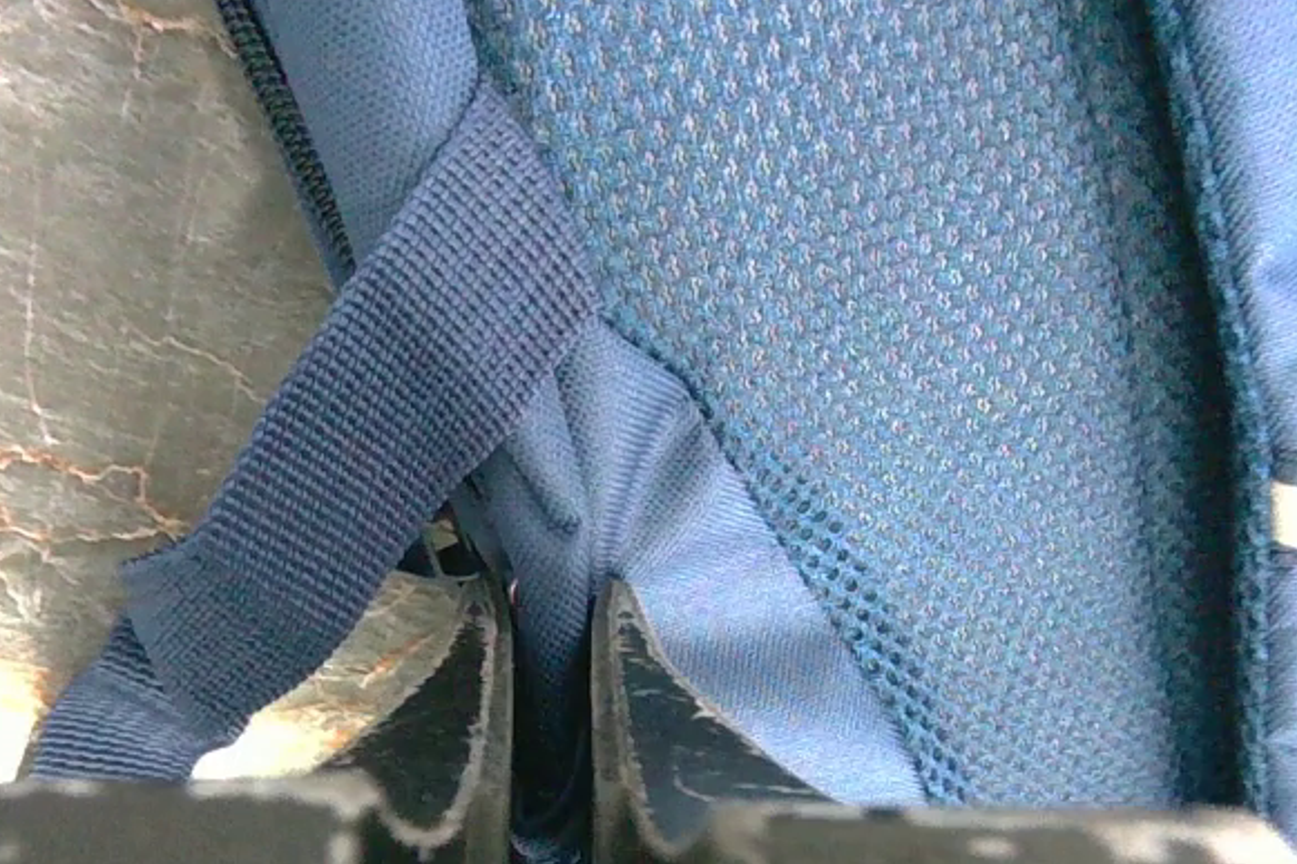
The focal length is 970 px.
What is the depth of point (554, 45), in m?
0.116
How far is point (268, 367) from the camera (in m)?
0.144
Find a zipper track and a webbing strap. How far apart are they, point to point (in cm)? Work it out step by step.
Zipper track: at (268, 77), depth ≈ 12.1 cm
Webbing strap: at (467, 302), depth ≈ 11.2 cm
Gap across the image ≈ 4.0 cm
Depth gap = 12.1 - 11.2 = 0.9 cm
Distance = sqrt(gap across the image^2 + depth gap^2) = sqrt(4.0^2 + 0.9^2) = 4.1 cm
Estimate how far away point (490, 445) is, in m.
0.116
